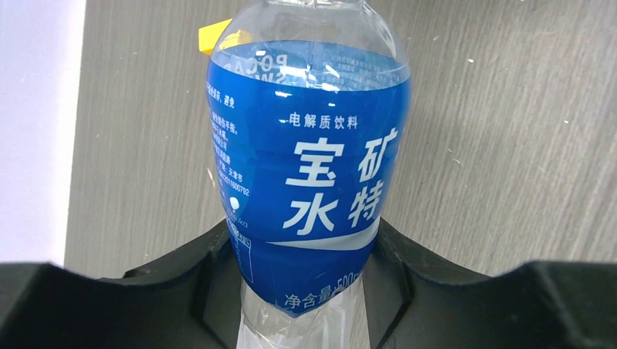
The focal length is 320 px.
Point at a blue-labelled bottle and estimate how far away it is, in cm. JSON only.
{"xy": [309, 83], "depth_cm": 6.8}
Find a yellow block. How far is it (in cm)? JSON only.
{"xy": [211, 32], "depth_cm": 33.2}
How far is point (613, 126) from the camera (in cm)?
20.2
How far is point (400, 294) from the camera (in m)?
0.078
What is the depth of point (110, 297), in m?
0.045
